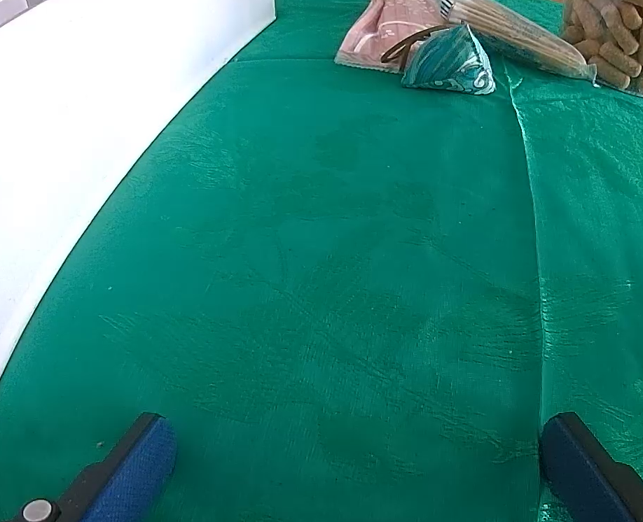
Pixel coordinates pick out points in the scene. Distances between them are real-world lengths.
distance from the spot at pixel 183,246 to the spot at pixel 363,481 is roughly 10.8 centimeters
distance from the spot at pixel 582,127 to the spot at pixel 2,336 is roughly 30.1 centimeters
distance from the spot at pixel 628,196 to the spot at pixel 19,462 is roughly 27.2 centimeters
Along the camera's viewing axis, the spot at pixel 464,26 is 20.7 centimeters out.
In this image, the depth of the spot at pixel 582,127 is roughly 20.9 centimeters.
